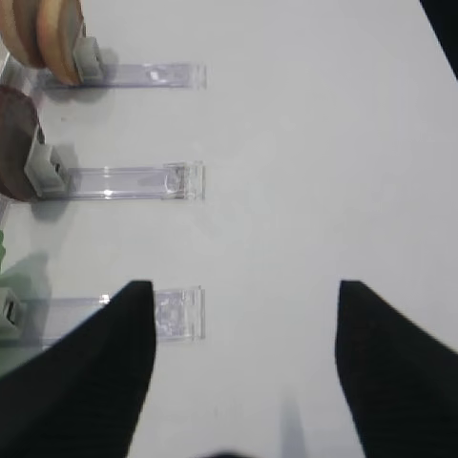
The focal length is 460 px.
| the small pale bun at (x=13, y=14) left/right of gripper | Left. |
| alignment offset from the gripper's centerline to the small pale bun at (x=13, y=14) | 19.6 cm to the left and 7.9 cm up. |
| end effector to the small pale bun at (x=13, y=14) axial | 33.1 cm. |
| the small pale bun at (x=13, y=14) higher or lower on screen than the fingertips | Higher. |
